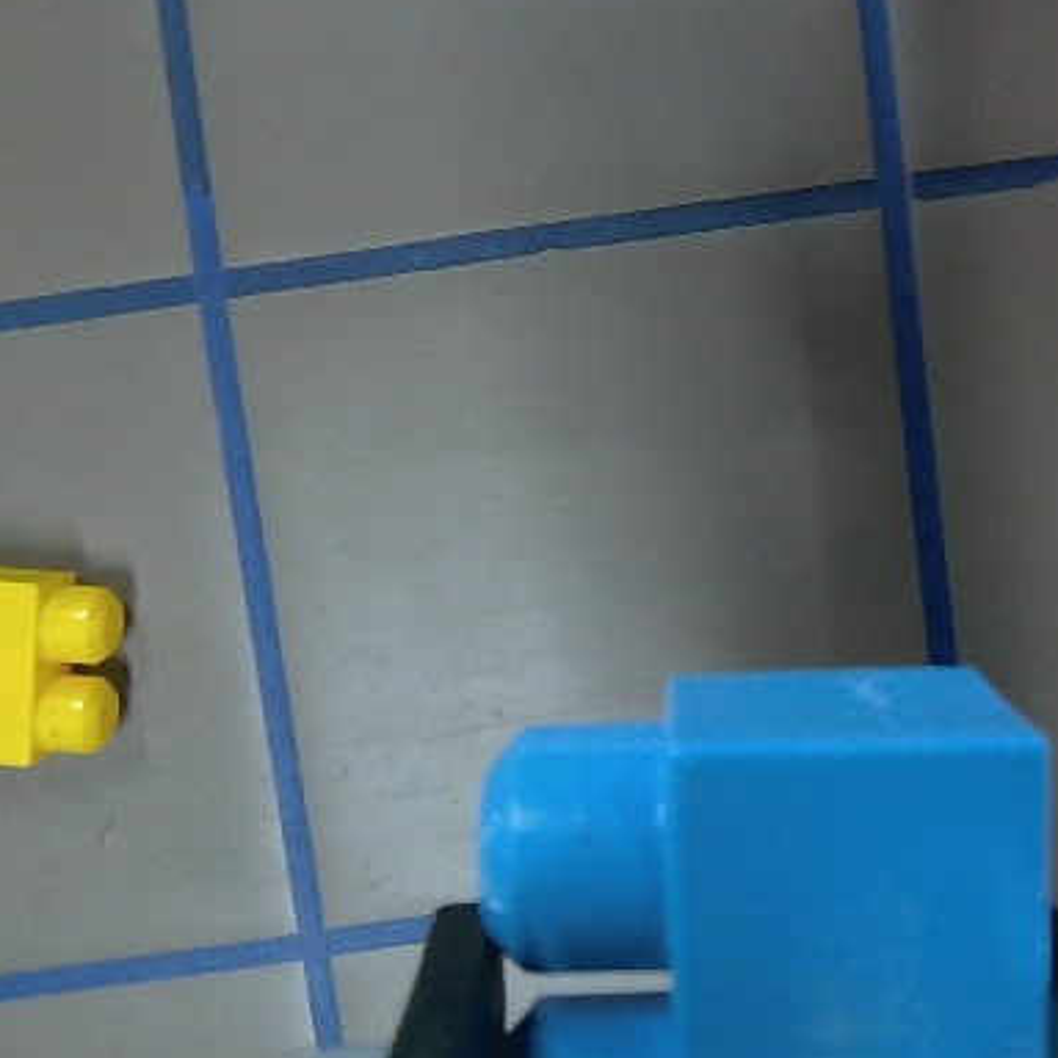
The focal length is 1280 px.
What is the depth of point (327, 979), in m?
0.471
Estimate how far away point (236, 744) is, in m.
0.463
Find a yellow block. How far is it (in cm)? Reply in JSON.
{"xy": [4, 700], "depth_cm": 43.0}
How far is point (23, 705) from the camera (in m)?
0.431
